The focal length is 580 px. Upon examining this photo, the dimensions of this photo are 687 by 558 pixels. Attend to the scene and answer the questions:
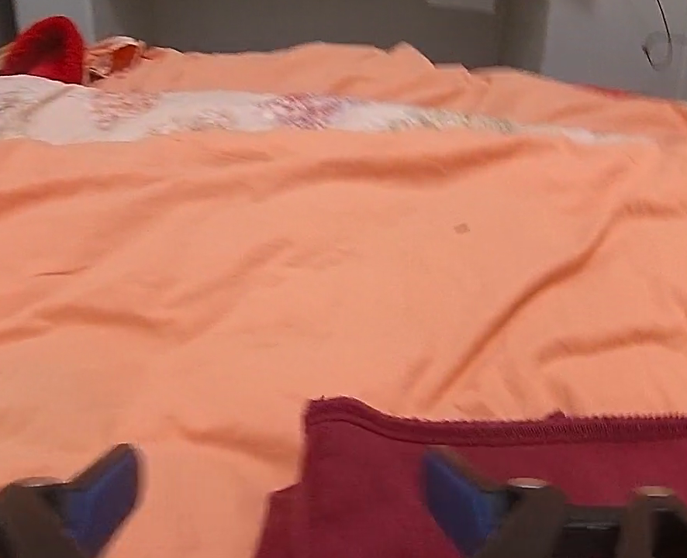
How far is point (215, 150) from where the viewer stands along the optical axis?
18.53 inches

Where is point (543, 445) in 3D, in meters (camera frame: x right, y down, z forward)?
(0.086, 0.069, 0.226)

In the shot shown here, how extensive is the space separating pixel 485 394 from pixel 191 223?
0.227 meters

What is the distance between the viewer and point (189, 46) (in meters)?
2.068

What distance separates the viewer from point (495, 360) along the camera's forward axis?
0.305 metres

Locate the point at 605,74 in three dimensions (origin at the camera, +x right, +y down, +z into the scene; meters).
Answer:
(0.802, -0.626, 1.542)

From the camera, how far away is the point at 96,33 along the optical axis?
1.588 m

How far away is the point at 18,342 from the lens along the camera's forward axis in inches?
11.46

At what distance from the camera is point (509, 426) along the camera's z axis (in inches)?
8.98

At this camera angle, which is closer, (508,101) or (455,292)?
(455,292)

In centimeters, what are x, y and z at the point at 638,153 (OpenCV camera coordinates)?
(30.8, -13.3, 53.2)

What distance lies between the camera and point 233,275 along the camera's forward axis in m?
0.354

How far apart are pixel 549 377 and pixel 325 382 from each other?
121 mm

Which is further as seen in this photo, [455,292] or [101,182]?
[101,182]

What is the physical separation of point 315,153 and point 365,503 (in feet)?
1.064

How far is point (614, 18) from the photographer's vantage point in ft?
4.733

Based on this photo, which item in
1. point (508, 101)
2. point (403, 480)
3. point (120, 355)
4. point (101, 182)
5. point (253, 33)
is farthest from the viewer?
point (253, 33)

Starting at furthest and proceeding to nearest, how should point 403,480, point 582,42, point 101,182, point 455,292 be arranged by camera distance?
point 582,42 > point 101,182 > point 455,292 > point 403,480

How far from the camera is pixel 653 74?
1518 mm

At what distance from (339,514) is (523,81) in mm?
1053

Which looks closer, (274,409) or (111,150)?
(274,409)

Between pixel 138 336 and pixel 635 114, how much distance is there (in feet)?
3.358

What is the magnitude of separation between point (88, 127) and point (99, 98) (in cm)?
9.6
